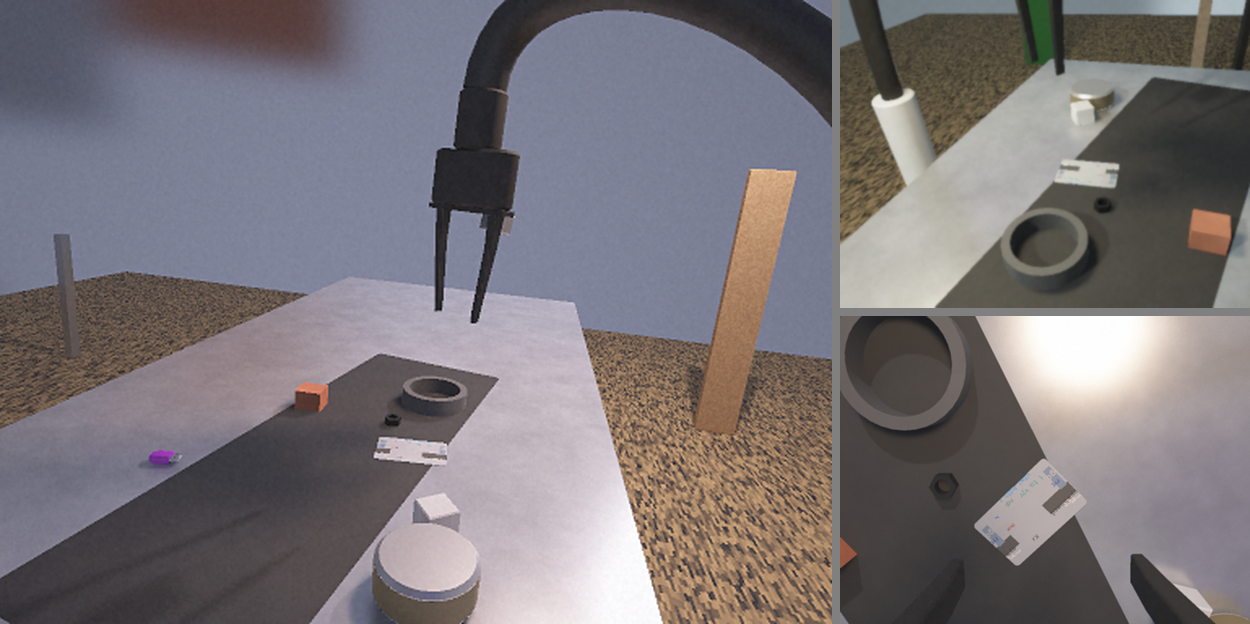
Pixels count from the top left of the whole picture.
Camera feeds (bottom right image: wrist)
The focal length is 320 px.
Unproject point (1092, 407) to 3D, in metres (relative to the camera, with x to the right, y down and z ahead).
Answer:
(0.038, -0.050, 0.259)

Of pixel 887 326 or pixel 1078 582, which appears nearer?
pixel 887 326

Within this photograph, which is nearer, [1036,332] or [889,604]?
[1036,332]

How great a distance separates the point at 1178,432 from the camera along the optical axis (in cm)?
26.4

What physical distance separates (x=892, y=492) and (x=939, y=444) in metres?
0.059

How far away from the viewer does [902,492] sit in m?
0.274

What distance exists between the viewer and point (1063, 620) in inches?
11.81

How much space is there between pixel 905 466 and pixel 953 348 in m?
0.106

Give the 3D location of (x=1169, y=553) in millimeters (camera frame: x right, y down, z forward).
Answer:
(110, 74, 286)

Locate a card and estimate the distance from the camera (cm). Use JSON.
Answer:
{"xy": [1030, 512], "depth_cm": 27.7}

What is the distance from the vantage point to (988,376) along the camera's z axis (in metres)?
0.254

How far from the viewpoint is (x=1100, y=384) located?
256 millimetres

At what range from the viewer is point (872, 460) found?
26.8cm

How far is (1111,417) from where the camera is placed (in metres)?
0.261

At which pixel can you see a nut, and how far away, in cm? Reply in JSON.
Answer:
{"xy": [937, 489], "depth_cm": 26.8}

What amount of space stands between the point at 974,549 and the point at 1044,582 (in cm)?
7.0

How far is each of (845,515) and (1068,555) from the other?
0.195m

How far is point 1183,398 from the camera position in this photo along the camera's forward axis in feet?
0.847

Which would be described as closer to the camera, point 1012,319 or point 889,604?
point 1012,319
